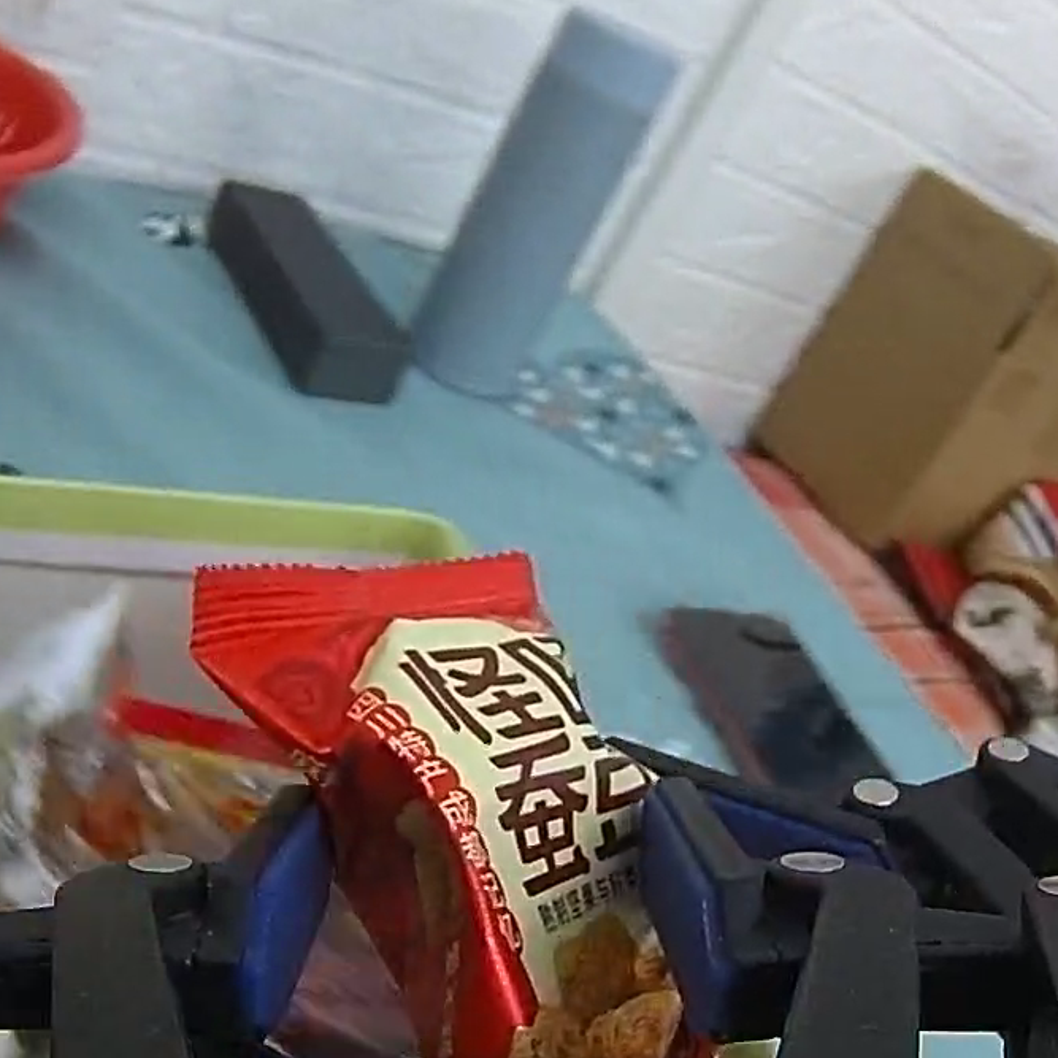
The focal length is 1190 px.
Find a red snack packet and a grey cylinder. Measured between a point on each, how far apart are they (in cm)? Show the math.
Red snack packet: pixel (422, 690), depth ≈ 14.2 cm
Grey cylinder: pixel (598, 89), depth ≈ 48.6 cm
Gap across the image ≈ 21.8 cm
Depth gap = 48.6 - 14.2 = 34.4 cm
Distance = sqrt(gap across the image^2 + depth gap^2) = sqrt(21.8^2 + 34.4^2) = 40.7 cm
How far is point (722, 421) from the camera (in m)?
0.913
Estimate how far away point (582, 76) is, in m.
0.485
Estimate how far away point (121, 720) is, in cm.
21.6
